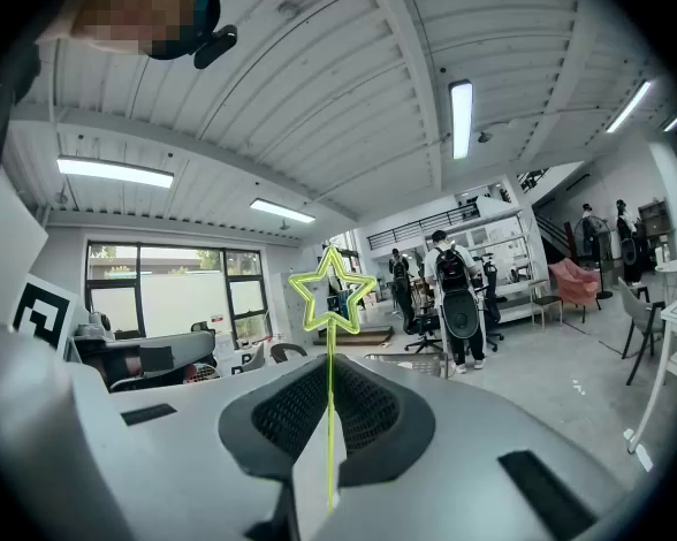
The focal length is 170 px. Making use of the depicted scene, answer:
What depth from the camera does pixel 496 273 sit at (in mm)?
1869

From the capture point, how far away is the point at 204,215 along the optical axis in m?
2.45

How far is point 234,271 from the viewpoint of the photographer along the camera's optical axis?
11.330 ft

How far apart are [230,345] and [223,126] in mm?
2998

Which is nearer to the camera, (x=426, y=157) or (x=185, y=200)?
(x=185, y=200)

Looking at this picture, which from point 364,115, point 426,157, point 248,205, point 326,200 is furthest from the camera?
point 326,200

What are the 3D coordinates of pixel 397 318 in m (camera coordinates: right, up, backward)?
(1.458, -1.173, -4.072)

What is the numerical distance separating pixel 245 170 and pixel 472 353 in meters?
3.23

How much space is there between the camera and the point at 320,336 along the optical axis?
4179 mm

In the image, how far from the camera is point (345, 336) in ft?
12.40

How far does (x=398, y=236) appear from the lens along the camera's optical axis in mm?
6630

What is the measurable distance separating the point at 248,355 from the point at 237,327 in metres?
1.66

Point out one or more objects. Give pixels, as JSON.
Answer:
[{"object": "thin yellow-green star stick", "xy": [332, 360]}]

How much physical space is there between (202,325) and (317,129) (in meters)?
3.16

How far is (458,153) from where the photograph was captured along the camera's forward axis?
1.69 metres

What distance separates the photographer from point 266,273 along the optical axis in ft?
12.99

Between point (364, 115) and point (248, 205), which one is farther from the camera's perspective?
point (248, 205)

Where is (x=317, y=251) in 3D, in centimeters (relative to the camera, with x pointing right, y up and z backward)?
(-70.7, 63.3, -570.8)
